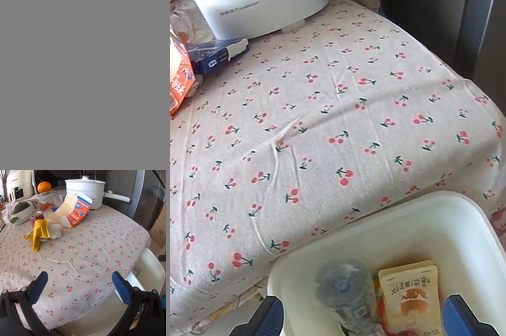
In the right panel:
| distance from camera to the surface at 414,70 (inches) | 10.6 |
| 3D dist the surface at 287,169 to the white bin @ 446,205 (inches) | 6.2 |
| which nearer the white bin @ 446,205 vs the surface at 350,52 | white bin @ 446,205 |
| the surface at 323,75 range from camera (inches) | 11.4 |
| lens-to-surface at 368,160 distance (inches) | 8.3 |
| sensor-to-surface at 336,200 distance (inches) | 7.7 |
| the surface at 287,169 distance from lens (inches) | 8.7 |
